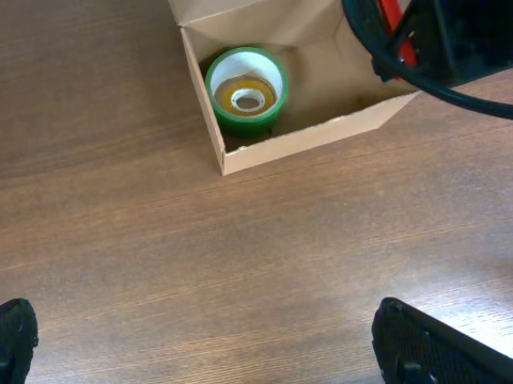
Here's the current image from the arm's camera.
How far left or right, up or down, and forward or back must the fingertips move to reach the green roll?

Right by 2 in / up by 0 in / forward by 14 in.

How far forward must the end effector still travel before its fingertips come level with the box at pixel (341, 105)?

14 in.

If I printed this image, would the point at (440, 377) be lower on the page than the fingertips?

Yes.

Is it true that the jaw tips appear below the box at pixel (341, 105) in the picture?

Yes.

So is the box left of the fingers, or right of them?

Right.

